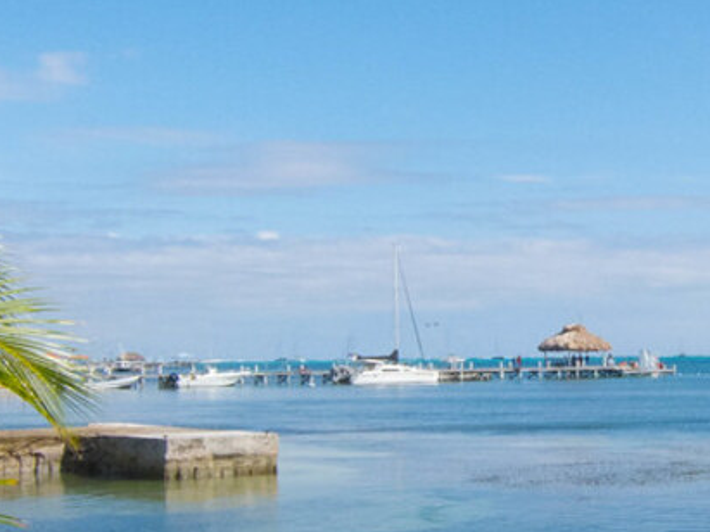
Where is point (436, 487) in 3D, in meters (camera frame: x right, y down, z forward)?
(1.60, 4.33, 26.28)

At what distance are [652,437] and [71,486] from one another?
68.8 ft

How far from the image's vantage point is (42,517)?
21.9m

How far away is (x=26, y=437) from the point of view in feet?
93.0

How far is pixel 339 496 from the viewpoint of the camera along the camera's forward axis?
24952mm

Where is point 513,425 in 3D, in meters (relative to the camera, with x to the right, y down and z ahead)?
(5.98, 6.02, 50.32)

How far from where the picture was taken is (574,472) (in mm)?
29065

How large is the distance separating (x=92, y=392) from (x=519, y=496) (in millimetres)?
20305

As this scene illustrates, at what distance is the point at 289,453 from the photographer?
3621cm

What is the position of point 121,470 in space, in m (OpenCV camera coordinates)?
(-4.52, 4.08, 27.76)

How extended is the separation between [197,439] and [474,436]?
1775 cm

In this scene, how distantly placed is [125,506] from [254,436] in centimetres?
516

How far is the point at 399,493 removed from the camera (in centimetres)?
2551

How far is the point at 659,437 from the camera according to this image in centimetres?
4176

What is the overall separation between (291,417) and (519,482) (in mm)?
34312

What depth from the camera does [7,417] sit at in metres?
54.2

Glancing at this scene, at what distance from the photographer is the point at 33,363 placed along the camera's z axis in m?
4.44
